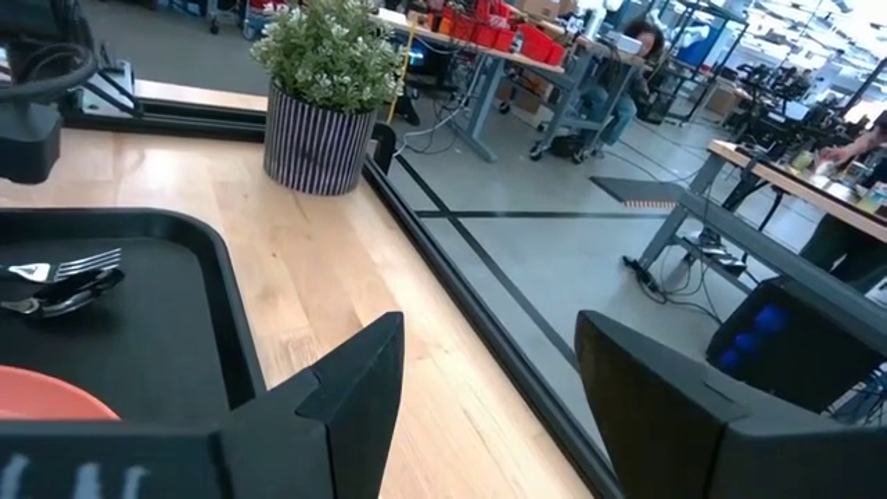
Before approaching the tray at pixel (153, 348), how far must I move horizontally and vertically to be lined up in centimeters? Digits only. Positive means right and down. (-23, +12)
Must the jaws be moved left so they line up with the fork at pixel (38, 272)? Yes
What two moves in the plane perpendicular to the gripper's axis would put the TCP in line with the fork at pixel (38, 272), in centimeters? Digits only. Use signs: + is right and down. (-33, +8)
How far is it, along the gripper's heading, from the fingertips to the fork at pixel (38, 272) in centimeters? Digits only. 22
